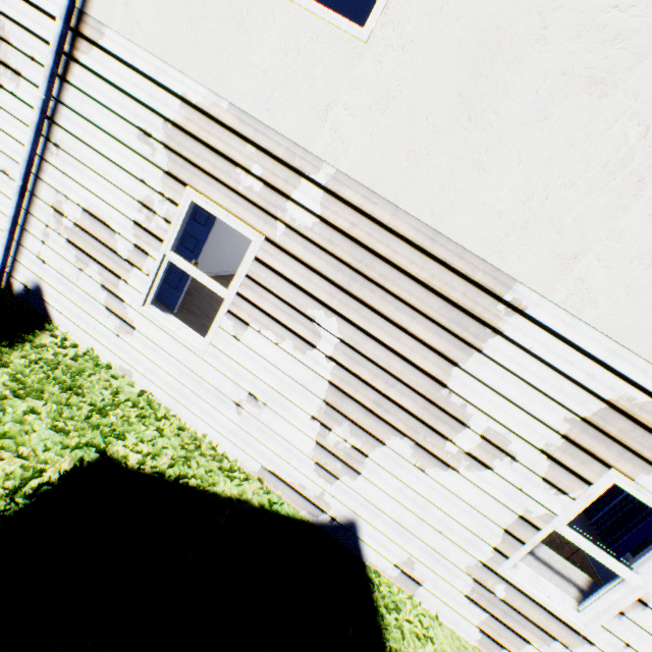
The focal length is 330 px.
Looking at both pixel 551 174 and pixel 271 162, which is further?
pixel 271 162

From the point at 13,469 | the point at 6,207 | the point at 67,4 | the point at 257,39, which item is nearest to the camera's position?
the point at 13,469

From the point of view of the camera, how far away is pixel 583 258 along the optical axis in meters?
2.75

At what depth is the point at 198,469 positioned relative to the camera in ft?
12.1

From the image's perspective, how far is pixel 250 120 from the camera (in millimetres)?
3225

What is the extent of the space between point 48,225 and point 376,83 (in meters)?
4.21

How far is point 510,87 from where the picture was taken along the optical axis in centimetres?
265

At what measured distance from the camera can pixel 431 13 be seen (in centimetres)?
269

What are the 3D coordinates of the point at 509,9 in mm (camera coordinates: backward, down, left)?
(-2562, -2486, -1445)

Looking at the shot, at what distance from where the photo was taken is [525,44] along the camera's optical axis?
2.58 meters

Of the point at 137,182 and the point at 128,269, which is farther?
the point at 128,269

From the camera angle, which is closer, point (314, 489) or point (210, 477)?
point (210, 477)

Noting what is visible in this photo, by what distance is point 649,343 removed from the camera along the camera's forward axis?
108 inches

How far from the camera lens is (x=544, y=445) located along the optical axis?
122 inches

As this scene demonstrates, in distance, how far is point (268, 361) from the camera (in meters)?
3.68

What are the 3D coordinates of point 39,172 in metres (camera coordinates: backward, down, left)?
(-3.97, -1.87, 3.49)

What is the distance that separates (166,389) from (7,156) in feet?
11.5

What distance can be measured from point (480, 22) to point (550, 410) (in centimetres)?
336

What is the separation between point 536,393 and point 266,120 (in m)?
3.67

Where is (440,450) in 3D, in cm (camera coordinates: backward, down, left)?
(-338, 129, -119)

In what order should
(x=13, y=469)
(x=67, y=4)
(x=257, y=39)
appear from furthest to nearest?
(x=67, y=4) → (x=257, y=39) → (x=13, y=469)

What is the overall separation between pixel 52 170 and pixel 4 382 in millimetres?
2525

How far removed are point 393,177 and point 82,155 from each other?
11.8ft
